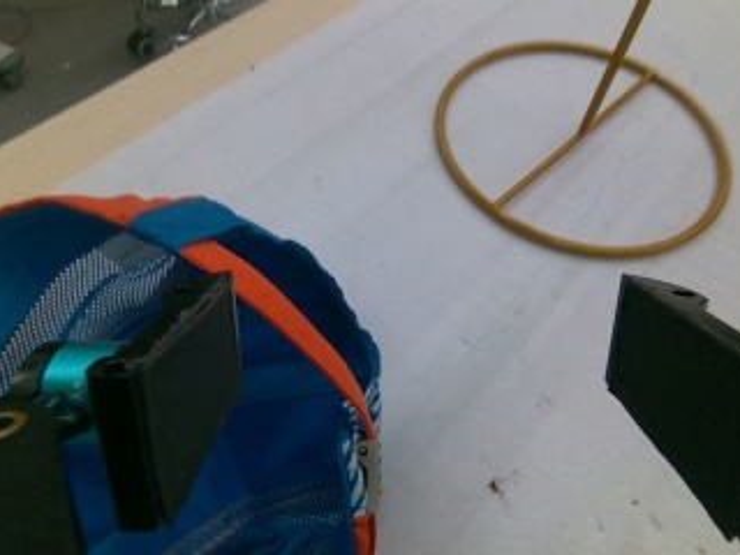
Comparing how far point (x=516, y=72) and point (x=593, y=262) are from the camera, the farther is point (x=516, y=72).
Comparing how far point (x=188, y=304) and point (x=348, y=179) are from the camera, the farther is point (x=348, y=179).
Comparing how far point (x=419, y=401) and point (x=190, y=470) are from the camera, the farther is point (x=419, y=401).
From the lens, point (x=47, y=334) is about 187 millimetres away.
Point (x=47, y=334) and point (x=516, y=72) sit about 283 millimetres from each other.
